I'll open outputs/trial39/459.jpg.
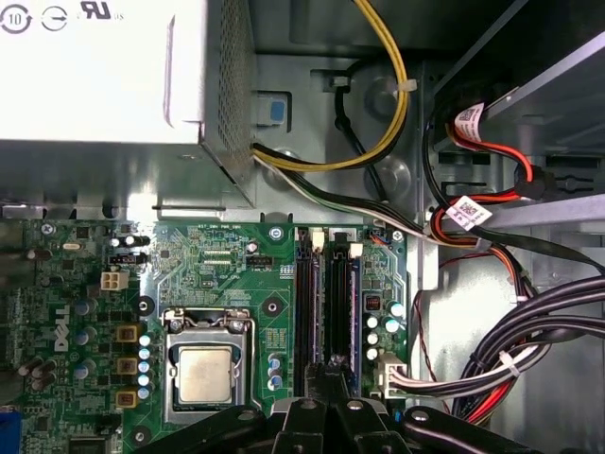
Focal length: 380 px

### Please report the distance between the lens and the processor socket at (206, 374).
8.3 inches

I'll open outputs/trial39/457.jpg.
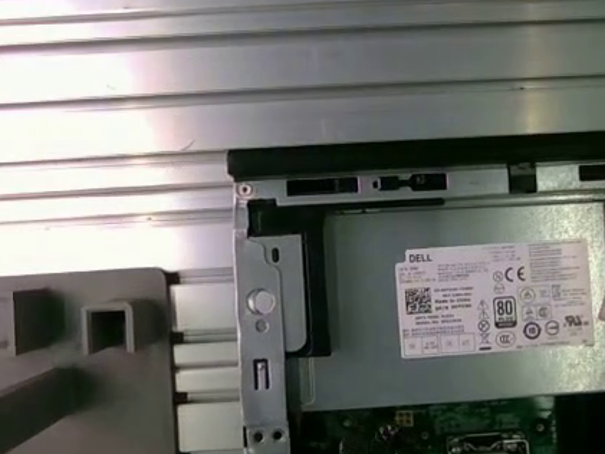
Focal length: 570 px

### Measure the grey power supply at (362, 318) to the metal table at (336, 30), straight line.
9.2 inches

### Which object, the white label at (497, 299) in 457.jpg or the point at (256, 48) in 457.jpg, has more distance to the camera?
the point at (256, 48) in 457.jpg

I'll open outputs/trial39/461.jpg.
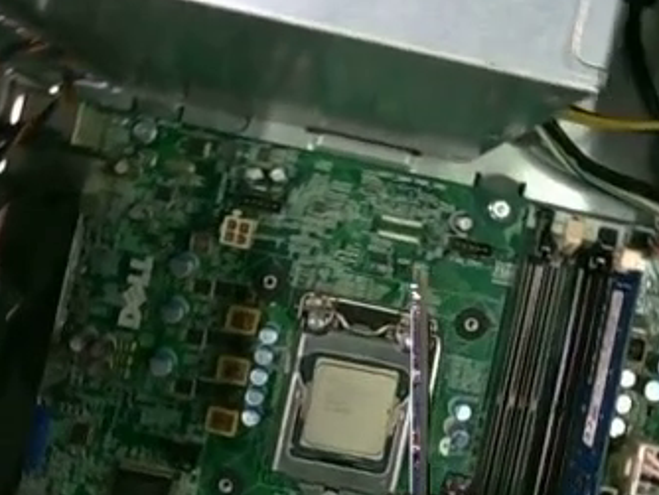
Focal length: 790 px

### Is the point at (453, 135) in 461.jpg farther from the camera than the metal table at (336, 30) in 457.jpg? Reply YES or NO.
NO

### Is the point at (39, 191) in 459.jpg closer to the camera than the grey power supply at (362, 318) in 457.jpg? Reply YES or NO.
YES

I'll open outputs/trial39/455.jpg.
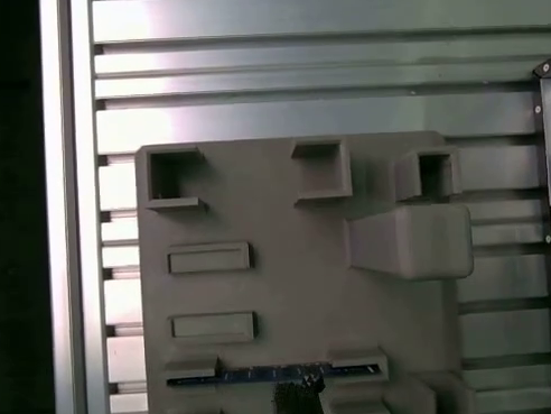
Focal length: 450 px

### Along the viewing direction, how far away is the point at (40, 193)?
42.9 inches

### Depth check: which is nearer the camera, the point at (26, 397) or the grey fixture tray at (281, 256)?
the grey fixture tray at (281, 256)

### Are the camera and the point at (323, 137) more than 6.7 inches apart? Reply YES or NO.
YES

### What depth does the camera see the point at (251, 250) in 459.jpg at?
8.3 inches

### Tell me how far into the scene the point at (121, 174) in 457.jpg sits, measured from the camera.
15.2 inches

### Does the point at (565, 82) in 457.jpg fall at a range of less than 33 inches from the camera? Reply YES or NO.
YES

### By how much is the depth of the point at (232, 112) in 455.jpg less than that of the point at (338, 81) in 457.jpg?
2.7 inches

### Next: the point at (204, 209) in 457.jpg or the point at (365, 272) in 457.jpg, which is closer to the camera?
the point at (365, 272) in 457.jpg

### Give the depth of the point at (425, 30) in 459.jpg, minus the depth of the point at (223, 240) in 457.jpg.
-7.0 inches

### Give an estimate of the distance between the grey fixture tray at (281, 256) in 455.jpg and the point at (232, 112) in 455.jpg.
4.2 inches

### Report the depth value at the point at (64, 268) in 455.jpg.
11.9 inches

